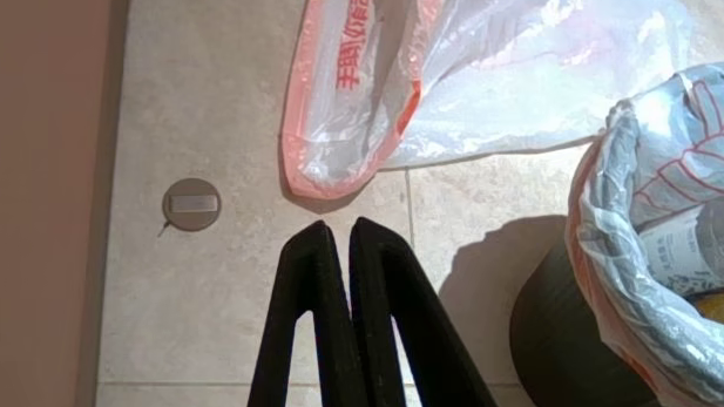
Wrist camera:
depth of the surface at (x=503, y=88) Roughly 0.864 m from the viewpoint.
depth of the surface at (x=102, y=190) Roughly 0.711 m from the viewpoint.
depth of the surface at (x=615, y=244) Roughly 0.466 m from the viewpoint.
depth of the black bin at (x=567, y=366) Roughly 0.637 m from the viewpoint.
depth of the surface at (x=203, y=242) Roughly 0.745 m from the viewpoint.
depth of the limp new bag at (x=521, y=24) Roughly 0.891 m from the viewpoint.
